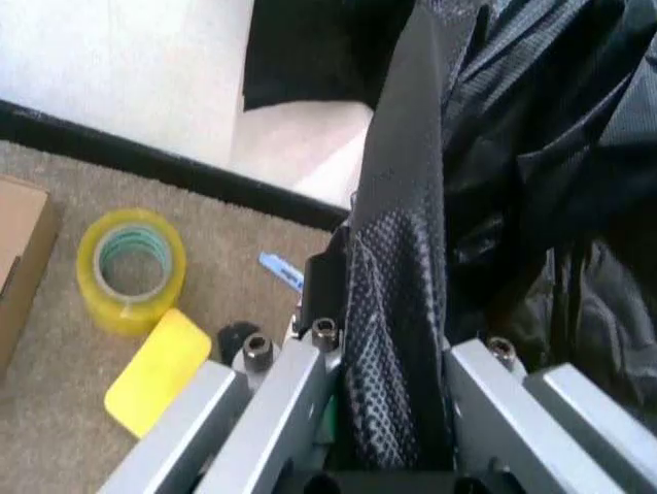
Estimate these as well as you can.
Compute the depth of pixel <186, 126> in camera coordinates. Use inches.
The depth is 19.0 inches.

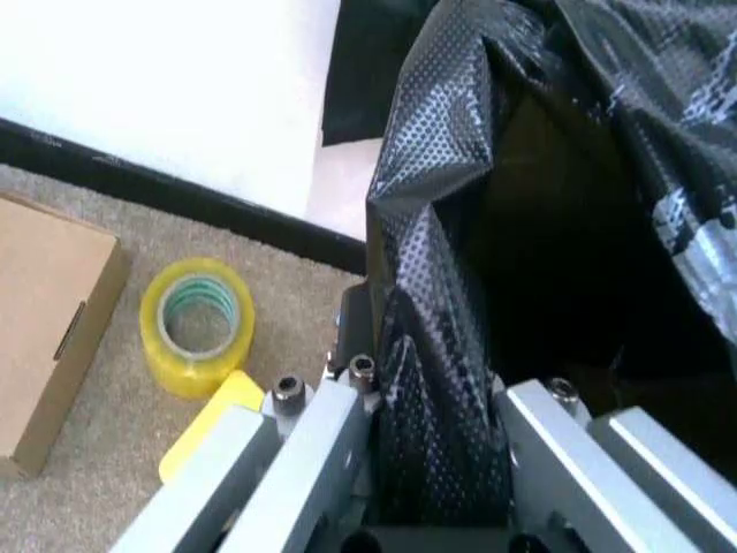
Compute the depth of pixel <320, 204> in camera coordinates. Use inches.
The depth is 20.9 inches.

